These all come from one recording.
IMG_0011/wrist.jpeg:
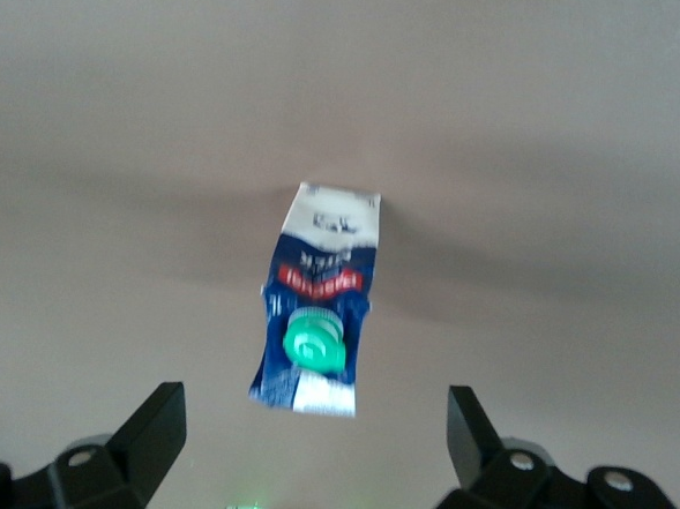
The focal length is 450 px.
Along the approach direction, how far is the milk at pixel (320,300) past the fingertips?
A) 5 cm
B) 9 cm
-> B
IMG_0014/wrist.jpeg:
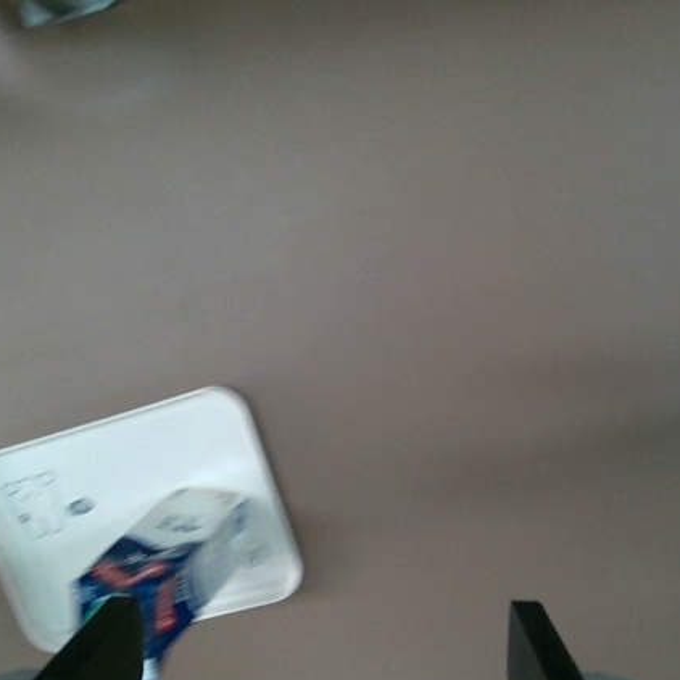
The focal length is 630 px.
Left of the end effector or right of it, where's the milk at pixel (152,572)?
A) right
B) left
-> B
